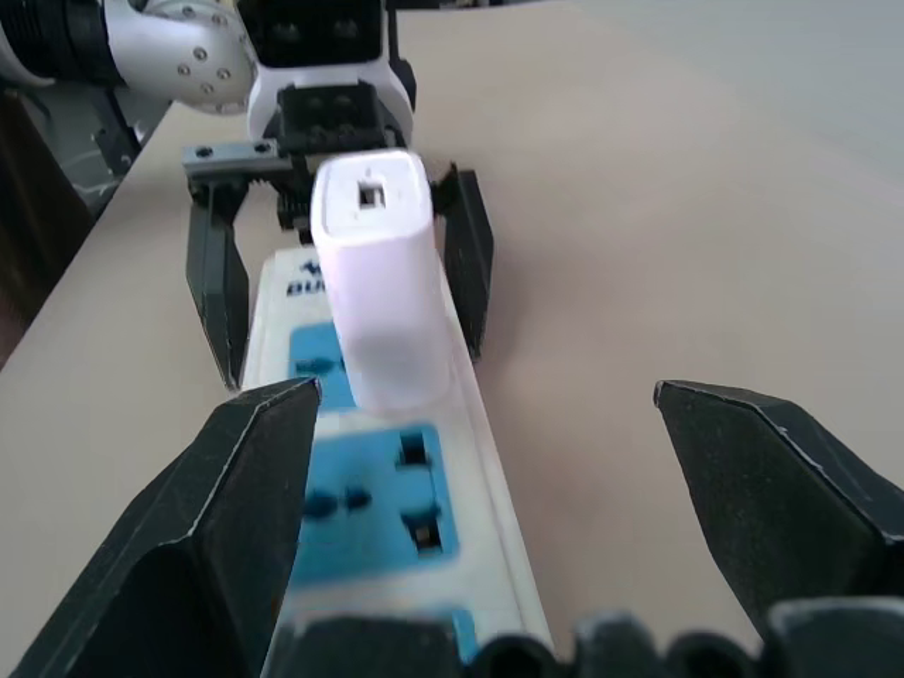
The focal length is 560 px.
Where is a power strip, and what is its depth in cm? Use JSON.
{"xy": [456, 568], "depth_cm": 11.0}
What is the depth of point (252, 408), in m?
0.076
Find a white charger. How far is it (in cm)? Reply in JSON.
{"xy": [372, 205], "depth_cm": 12.3}
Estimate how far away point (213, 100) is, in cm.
26.4
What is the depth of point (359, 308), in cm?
12.1
